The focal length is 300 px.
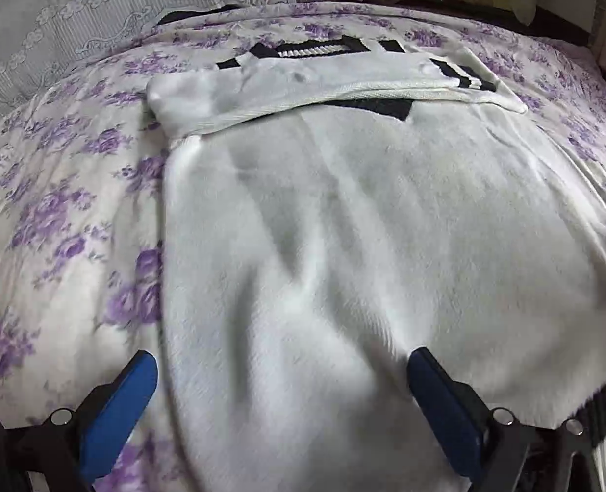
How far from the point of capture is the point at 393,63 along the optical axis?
269 mm

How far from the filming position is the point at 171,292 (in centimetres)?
12.6

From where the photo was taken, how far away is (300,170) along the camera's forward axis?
0.170 meters

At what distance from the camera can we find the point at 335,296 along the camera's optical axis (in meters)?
0.121

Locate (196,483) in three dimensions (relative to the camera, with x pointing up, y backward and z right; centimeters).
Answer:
(-8.7, -8.0, -3.7)

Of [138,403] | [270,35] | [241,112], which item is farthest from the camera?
[270,35]

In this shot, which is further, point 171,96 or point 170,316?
point 171,96

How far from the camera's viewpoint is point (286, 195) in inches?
6.23

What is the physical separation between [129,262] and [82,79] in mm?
409

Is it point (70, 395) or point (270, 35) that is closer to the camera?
point (70, 395)

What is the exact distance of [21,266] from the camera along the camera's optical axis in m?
0.124

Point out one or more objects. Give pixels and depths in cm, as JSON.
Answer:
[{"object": "white sweater", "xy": [358, 253], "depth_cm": 13.3}]

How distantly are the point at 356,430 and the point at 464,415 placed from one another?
0.038 meters

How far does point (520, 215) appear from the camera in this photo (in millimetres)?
144

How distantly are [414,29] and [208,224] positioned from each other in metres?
0.429

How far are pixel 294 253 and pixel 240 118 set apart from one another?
0.421 ft

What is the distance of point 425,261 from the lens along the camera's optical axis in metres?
0.129

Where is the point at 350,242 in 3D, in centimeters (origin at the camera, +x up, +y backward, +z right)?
(0.2, -13.6, 2.2)
